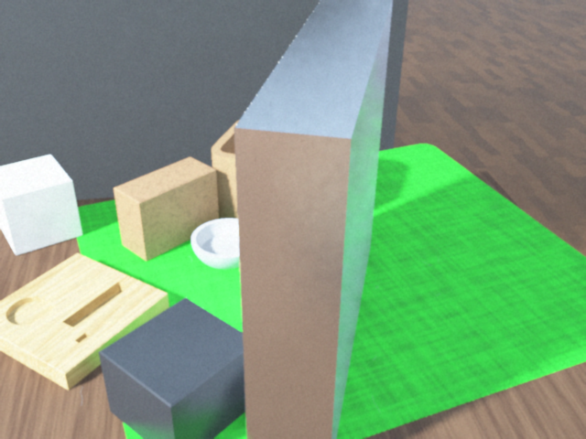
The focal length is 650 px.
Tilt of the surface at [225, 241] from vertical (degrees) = 90°
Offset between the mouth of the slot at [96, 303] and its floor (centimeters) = 0.8 cm
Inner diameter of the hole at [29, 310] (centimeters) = 2.9 cm
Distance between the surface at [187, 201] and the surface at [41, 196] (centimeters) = 10.8 cm
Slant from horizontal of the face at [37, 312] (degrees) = 0°
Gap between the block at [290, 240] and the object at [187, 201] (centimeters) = 8.2 cm
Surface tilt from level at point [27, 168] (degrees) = 0°
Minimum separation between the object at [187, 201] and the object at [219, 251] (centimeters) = 0.8 cm
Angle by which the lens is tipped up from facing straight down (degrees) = 58°
